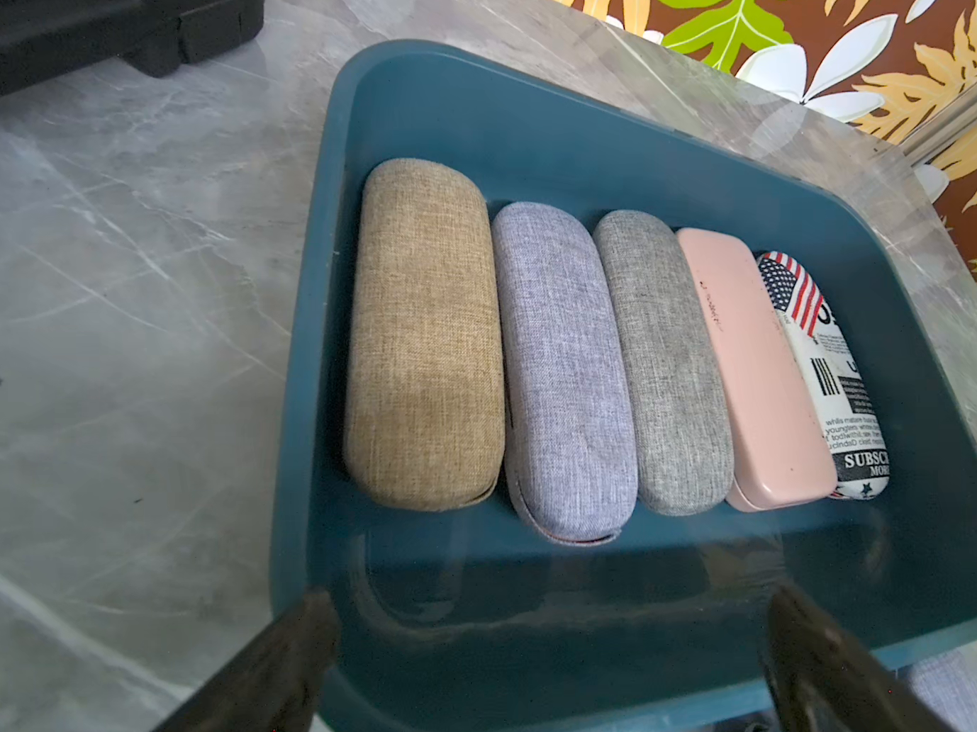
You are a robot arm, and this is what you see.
[INFO] true width of the dark teal storage box @ (526,650): 24.8 centimeters
